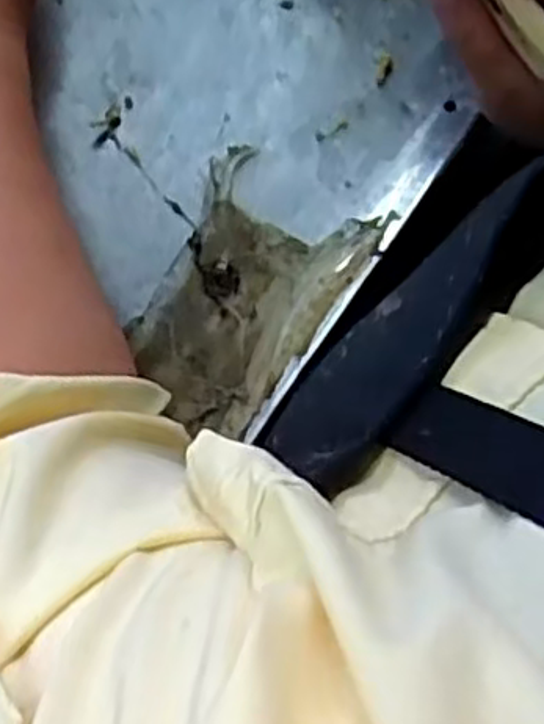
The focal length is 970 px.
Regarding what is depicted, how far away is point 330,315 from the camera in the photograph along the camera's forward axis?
16.57 inches

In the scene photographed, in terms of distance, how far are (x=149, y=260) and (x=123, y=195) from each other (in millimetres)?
33

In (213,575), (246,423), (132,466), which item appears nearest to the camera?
(213,575)

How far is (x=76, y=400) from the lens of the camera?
28.1 cm

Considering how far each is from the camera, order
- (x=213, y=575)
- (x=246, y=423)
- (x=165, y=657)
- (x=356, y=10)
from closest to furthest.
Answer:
1. (x=165, y=657)
2. (x=213, y=575)
3. (x=246, y=423)
4. (x=356, y=10)

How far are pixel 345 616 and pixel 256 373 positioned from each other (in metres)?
0.263

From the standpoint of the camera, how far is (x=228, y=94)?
440 millimetres

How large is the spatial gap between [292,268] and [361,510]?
0.677ft

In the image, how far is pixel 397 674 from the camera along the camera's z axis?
0.488 ft

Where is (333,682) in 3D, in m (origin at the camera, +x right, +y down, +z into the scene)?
(0.010, 0.053, 0.161)

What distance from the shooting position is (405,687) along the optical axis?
0.147 metres

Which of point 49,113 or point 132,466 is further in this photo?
point 49,113

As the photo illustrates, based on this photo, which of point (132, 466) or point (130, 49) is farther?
point (130, 49)

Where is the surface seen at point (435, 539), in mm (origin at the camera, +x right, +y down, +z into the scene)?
(34, 37, 203)

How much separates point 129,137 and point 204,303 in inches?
3.27

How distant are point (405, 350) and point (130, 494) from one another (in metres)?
0.082

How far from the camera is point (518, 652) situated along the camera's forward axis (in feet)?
0.498

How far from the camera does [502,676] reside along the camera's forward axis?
0.148 meters

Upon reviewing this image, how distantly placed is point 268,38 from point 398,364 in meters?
0.243

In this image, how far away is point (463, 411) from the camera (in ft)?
0.753

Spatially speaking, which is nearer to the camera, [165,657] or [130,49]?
[165,657]

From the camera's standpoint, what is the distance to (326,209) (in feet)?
1.418

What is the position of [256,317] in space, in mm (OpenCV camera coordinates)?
(-7, -19, 424)
